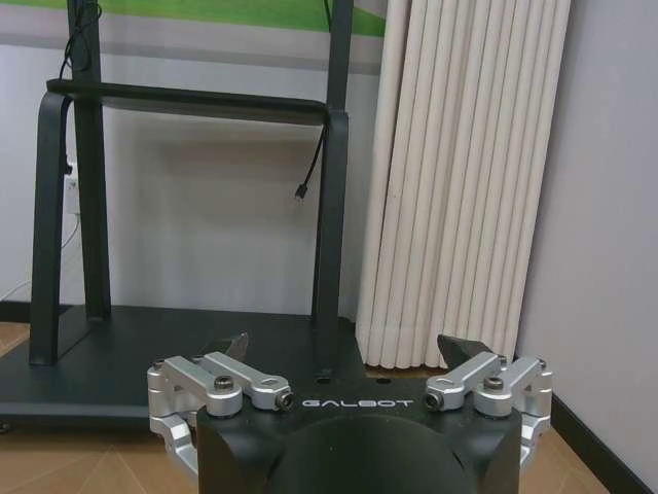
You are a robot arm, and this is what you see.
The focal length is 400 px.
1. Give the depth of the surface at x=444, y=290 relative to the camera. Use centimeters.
I'd say 92.8 centimeters.
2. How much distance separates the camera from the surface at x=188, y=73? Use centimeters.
95.1 centimeters or so.
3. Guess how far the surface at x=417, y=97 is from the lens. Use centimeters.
Maybe 83.2 centimeters.
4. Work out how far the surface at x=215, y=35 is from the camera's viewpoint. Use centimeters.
It's about 93.2 centimeters away.
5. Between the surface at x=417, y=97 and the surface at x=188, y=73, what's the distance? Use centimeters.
53.9 centimeters or so.
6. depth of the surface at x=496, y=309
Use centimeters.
Approximately 93.6 centimeters.
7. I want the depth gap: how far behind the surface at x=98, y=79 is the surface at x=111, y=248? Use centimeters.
It's 20.4 centimeters deeper.
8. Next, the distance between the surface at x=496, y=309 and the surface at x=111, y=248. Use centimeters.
Around 96.9 centimeters.
